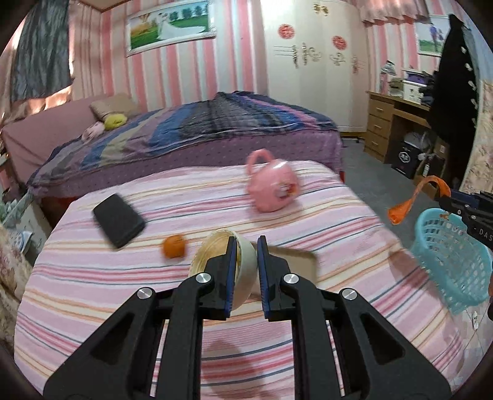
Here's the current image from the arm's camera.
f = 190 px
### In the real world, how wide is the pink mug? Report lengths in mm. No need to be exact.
roughly 82 millimeters

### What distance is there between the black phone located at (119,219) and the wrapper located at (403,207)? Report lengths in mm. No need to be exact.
approx 451 millimeters

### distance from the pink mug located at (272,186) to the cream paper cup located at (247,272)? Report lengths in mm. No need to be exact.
~198 millimeters

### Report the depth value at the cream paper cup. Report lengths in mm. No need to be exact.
Depth: 107 millimeters.

